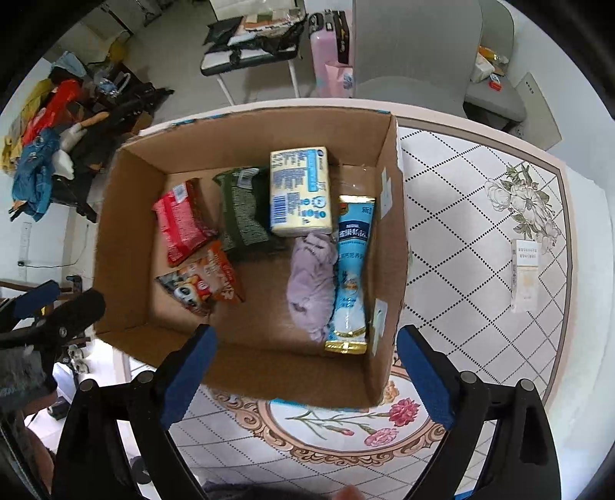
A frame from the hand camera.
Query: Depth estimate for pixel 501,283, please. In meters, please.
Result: 0.239 meters
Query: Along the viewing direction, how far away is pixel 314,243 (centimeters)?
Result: 23.2 centimeters
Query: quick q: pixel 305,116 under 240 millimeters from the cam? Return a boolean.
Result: True
